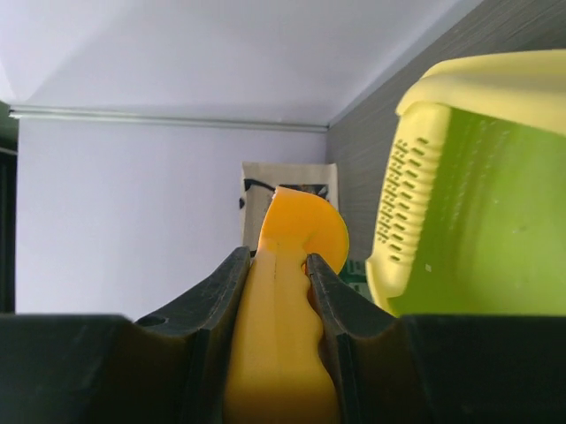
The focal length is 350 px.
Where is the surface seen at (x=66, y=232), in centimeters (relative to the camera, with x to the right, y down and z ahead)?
(-66.1, 6.4, 104.3)

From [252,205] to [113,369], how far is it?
2.852 ft

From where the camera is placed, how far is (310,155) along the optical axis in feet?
3.74

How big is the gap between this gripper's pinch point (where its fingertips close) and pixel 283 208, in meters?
0.03

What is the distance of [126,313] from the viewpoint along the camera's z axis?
1.07 m

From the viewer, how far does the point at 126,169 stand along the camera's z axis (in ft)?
3.49

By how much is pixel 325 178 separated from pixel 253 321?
34.95 inches

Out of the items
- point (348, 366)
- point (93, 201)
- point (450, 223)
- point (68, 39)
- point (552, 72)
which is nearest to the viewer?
point (348, 366)

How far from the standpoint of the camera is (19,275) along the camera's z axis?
3.350 ft

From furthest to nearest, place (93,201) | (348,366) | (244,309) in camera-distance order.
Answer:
1. (93,201)
2. (244,309)
3. (348,366)

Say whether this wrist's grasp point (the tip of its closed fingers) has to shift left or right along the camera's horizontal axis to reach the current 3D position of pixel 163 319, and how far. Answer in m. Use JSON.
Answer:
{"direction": "left", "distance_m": 0.023}

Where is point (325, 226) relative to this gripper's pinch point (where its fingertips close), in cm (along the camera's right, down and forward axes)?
(2.4, -1.0, 2.8)

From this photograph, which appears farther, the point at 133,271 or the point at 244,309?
the point at 133,271

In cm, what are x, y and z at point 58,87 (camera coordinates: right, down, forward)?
(-56.4, -31.2, 85.6)

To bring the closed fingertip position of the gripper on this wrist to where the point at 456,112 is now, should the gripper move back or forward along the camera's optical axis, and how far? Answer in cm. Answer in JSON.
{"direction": "forward", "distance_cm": 16.2}

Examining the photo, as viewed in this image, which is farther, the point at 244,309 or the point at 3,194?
the point at 3,194

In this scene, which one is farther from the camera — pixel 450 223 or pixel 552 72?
pixel 450 223

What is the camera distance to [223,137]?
43.42 inches

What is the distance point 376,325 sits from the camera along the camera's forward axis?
7.0cm

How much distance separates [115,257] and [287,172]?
23.56 inches

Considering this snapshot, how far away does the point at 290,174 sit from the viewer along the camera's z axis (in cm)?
94.8

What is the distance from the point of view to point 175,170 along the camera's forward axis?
3.561 ft

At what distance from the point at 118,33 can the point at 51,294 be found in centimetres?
83.2

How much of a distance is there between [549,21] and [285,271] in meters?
0.34

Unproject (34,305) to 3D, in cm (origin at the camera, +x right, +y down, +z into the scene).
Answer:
(-74.9, 28.0, 102.4)

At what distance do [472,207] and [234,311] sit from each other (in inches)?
14.16

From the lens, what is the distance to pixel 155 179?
1.08 m
